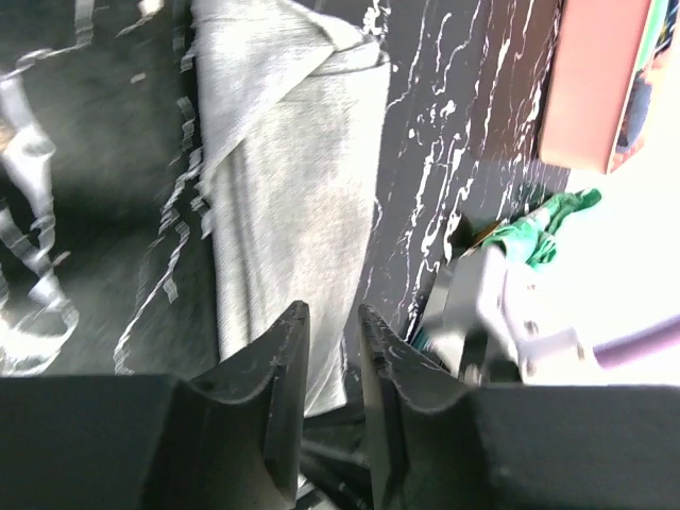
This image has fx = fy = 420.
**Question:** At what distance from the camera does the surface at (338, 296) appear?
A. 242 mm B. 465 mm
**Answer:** A

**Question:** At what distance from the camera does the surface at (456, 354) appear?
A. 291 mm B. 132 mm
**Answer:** B

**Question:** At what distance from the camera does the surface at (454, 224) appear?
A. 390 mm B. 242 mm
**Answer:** A

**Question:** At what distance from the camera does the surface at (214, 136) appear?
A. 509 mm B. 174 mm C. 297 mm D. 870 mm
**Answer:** B

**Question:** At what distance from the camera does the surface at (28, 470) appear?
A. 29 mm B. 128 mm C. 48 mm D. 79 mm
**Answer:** A

